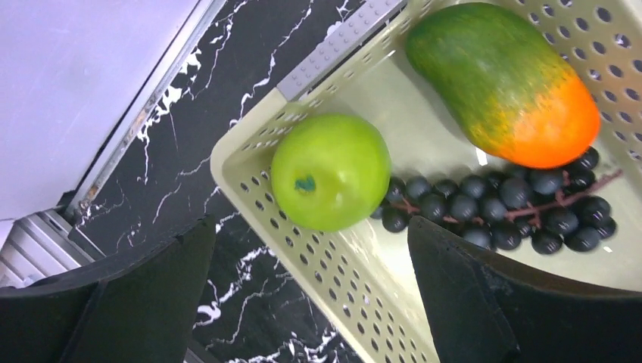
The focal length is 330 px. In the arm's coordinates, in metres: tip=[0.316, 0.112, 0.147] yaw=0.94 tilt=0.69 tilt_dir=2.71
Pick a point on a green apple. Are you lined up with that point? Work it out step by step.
Green apple: at (331, 160)
Going straight down, the gripper lands at: (324, 199)
Gap right in the picture: about 0.003 m
Gap up in the picture: about 0.023 m
Picture right, in the arm's axes = (cos(yaw), sin(yaw)) = (cos(0.94), sin(0.94)) = (0.590, 0.808)
Picture up, in the arm's axes = (-sin(yaw), cos(yaw)) = (-0.808, 0.590)
Move = gap right * picture right + gap up * picture up = 0.003 * (0.590, 0.808) + 0.023 * (-0.808, 0.590) = (-0.017, 0.016) m
New position = tip + move = (0.316, 0.112) + (-0.017, 0.016) = (0.299, 0.128) m
Distance to move = sqrt((-0.017)^2 + 0.016^2) = 0.023 m
Lined up (within 0.02 m)? 0.023 >= 0.02, so no
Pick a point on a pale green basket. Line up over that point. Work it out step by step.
Pale green basket: at (350, 265)
Going straight down, the gripper lands at: (324, 199)
Gap right in the picture: about 0.013 m
Gap up in the picture: about -0.066 m
Picture right, in the arm's axes = (cos(yaw), sin(yaw)) = (cos(0.94), sin(0.94)) = (0.590, 0.808)
Picture up, in the arm's axes = (-sin(yaw), cos(yaw)) = (-0.808, 0.590)
Move = gap right * picture right + gap up * picture up = 0.013 * (0.590, 0.808) + (-0.066) * (-0.808, 0.590) = (0.061, -0.028) m
New position = tip + move = (0.316, 0.112) + (0.061, -0.028) = (0.377, 0.084) m
Distance to move = sqrt(0.061^2 + (-0.028)^2) = 0.067 m
Lined up before the move (within 0.02 m)? 0.067 >= 0.02, so no
